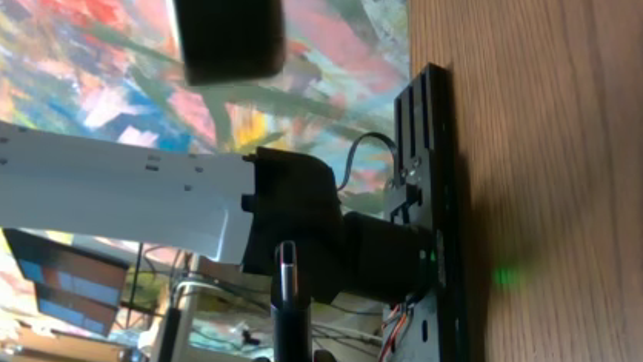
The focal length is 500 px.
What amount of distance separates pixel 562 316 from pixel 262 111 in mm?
924

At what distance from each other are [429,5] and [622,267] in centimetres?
38.9

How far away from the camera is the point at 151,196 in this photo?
0.301m

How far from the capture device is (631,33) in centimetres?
31.3

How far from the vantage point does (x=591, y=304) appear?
0.279 m

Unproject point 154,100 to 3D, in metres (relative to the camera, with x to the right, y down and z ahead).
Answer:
(-0.385, -0.184, 1.132)

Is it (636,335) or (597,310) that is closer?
(636,335)

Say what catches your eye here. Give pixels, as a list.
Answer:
- long thin black charger cable [283,308]

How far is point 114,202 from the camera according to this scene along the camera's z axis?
296 millimetres

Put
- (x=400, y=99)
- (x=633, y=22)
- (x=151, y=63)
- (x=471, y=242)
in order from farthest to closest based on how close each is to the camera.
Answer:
(x=151, y=63) → (x=400, y=99) → (x=471, y=242) → (x=633, y=22)

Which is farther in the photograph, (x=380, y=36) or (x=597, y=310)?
(x=380, y=36)

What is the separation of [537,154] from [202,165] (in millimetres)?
226

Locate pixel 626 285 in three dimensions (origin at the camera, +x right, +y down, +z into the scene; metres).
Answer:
(0.155, 0.054, 0.264)

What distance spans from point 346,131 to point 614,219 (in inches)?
35.95

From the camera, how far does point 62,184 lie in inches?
11.25

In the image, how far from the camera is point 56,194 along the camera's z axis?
0.938 feet

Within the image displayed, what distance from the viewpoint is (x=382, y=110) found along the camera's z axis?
111.3 cm

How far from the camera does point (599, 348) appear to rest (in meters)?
0.266
